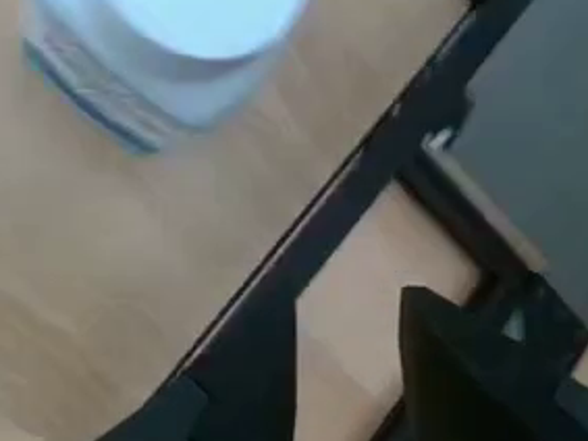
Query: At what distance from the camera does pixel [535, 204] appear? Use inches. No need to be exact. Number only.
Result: 50
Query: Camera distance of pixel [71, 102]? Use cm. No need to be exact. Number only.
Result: 18
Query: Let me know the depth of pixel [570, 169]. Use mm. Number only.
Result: 1320
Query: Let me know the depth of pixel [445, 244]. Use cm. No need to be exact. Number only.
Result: 41
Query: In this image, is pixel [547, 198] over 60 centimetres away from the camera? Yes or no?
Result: yes
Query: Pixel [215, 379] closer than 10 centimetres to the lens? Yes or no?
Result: yes
